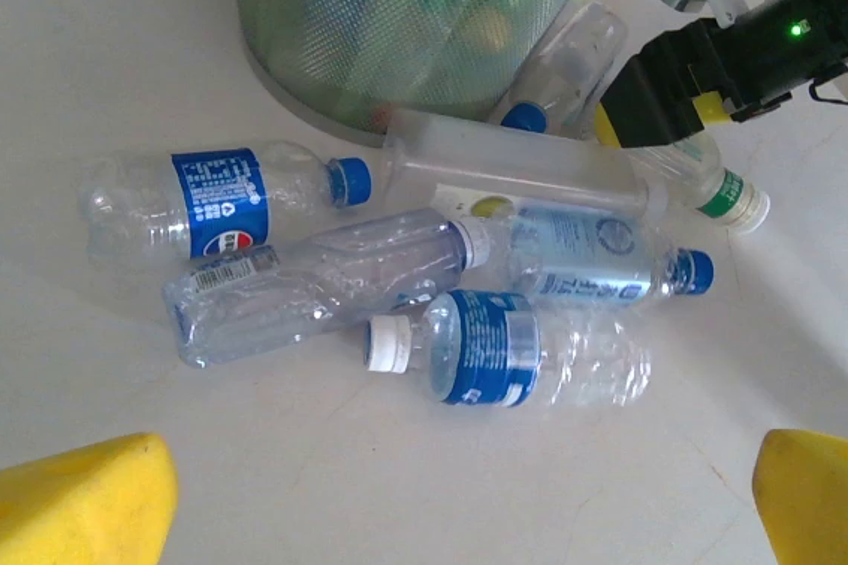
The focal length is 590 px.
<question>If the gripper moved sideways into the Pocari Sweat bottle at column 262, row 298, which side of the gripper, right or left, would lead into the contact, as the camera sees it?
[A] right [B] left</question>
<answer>[B] left</answer>
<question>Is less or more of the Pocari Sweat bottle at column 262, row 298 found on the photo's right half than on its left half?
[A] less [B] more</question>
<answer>[A] less</answer>
